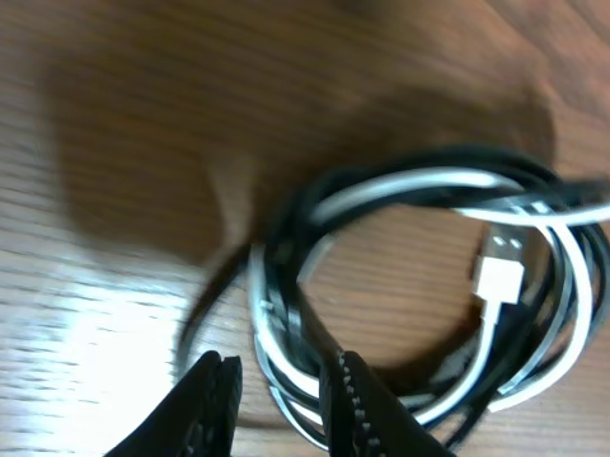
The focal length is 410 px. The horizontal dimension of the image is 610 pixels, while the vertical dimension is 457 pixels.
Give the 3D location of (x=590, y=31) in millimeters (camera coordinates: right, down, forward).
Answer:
(90, -62, 135)

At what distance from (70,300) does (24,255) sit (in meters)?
0.016

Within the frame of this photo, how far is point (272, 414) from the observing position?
0.460 feet

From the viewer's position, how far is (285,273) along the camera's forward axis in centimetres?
11.0

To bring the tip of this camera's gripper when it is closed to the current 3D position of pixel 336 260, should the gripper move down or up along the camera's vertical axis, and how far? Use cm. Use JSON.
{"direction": "up", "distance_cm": 2.4}

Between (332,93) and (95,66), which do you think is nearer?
(95,66)

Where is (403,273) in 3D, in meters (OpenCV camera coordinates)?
(0.033, 0.015, 0.140)

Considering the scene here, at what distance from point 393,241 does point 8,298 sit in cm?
10.9

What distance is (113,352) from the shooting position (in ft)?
0.371

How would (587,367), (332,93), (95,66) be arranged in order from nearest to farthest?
1. (95,66)
2. (332,93)
3. (587,367)

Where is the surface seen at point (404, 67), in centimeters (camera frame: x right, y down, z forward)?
(2.8, -4.5, 11.6)

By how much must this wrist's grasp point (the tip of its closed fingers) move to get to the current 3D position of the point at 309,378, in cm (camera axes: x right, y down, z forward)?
(0.8, 1.0, 2.6)

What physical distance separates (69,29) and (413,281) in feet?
0.397

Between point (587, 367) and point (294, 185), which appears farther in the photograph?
point (587, 367)

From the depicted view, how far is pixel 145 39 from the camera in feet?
0.302

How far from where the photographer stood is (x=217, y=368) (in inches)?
3.37

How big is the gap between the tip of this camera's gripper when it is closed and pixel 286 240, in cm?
3.4

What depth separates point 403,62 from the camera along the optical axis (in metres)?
0.116

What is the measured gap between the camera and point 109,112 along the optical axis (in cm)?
9.4

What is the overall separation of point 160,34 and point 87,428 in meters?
0.111

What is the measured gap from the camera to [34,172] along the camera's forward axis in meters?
0.092

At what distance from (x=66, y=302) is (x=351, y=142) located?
0.088 m

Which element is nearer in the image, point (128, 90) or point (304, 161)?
point (128, 90)

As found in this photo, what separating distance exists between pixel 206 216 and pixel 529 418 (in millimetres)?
178

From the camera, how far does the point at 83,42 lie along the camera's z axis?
88 mm

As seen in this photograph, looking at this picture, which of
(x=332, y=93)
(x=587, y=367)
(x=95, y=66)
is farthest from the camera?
(x=587, y=367)

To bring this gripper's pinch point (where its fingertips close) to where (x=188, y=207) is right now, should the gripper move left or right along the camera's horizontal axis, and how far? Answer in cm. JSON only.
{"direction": "left", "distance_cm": 2.4}
